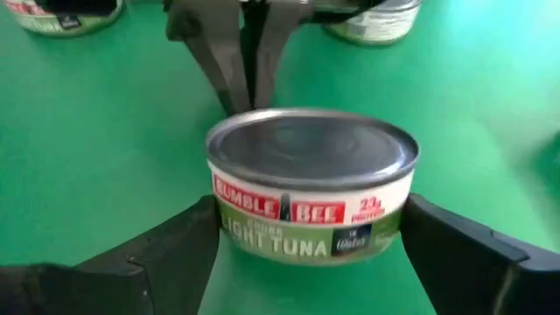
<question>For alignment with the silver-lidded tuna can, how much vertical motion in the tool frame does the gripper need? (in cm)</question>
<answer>2.0 centimeters up</answer>
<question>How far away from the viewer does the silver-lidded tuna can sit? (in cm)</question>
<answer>8.2 centimeters</answer>
